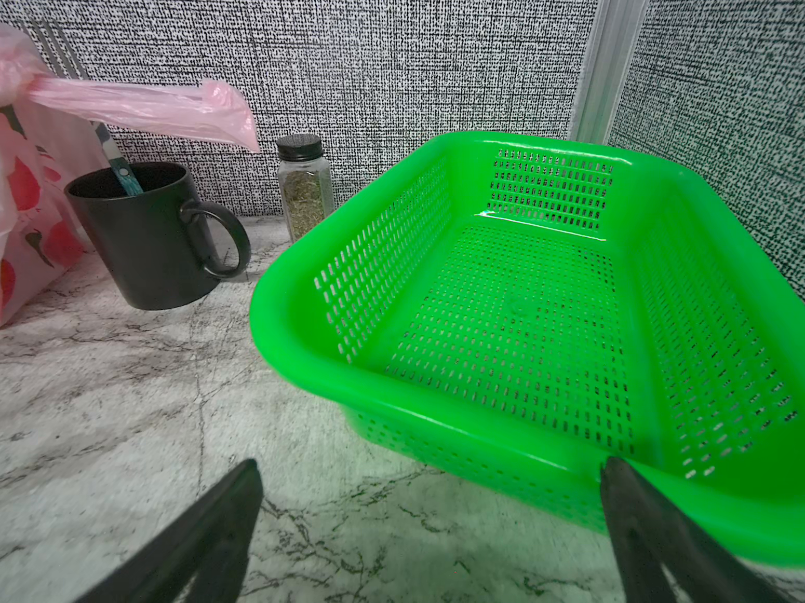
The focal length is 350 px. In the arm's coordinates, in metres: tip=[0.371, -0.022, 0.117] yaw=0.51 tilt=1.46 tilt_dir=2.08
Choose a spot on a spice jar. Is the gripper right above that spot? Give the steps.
Spice jar: pixel (306, 188)
Going straight down, the gripper lands: below the picture
Offset right in the picture ≈ -0.131 m
Offset up in the picture ≈ 0.292 m
Picture right, in the arm's axes = (cos(yaw), sin(yaw)) = (cos(0.51), sin(0.51)) = (0.873, 0.488)
Picture up, in the arm's axes = (-sin(yaw), cos(yaw)) = (-0.488, 0.873)
Move = offset right × picture right + offset up × picture up = -0.131 × (0.873, 0.488) + 0.292 × (-0.488, 0.873) = (-0.257, 0.191) m
Goal = tip + move = (0.371, -0.022) + (-0.257, 0.191) = (0.114, 0.169) m
Distance to move = √((-0.257)² + 0.191²) = 0.320 m
Lined up (within 0.02 m)? 0.320 ≥ 0.02, so no
